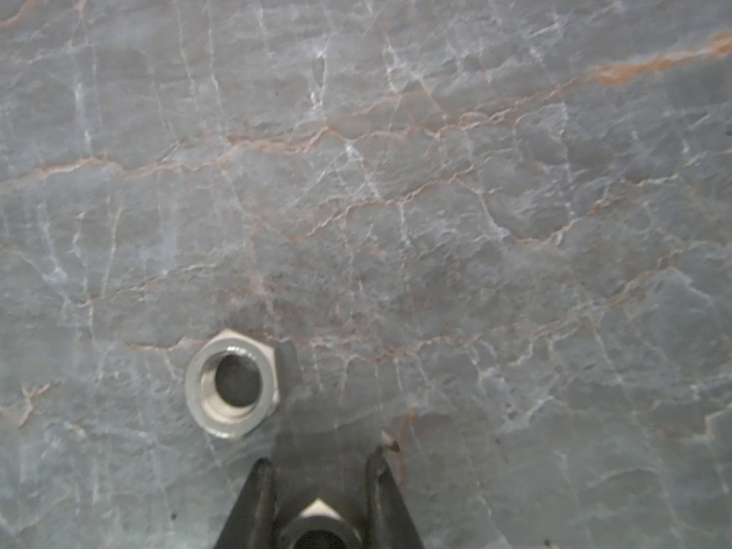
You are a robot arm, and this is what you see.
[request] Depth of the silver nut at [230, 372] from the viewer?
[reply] The depth is 10.5 cm.
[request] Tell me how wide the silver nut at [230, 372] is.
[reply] Approximately 2.6 cm.
